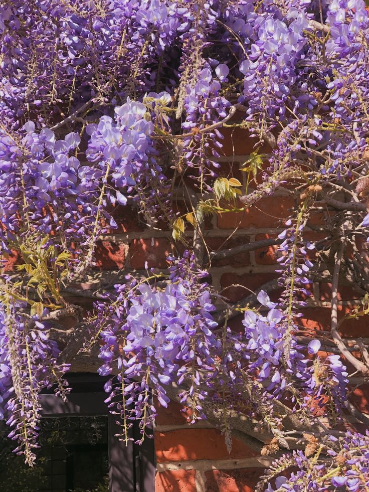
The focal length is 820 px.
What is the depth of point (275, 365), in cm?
147.2
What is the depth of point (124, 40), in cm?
156.4
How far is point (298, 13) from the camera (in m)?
1.55
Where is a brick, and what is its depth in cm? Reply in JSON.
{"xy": [197, 445], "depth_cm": 166.9}
